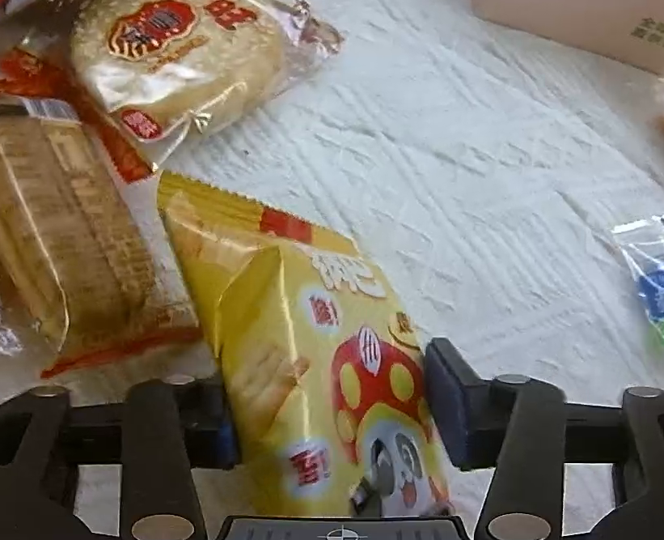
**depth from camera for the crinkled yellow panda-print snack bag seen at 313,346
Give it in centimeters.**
11

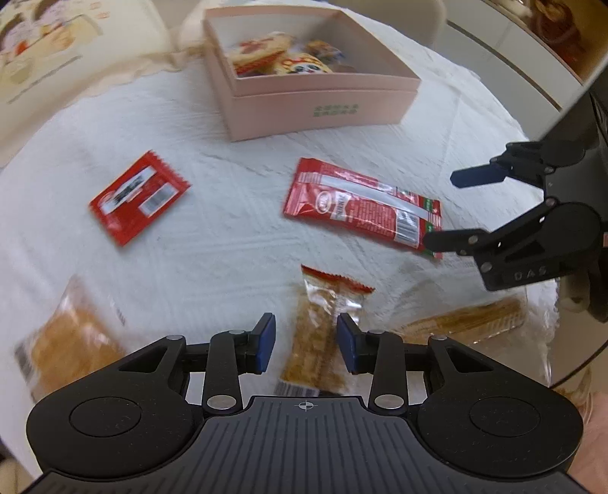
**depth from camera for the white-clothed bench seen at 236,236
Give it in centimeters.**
20

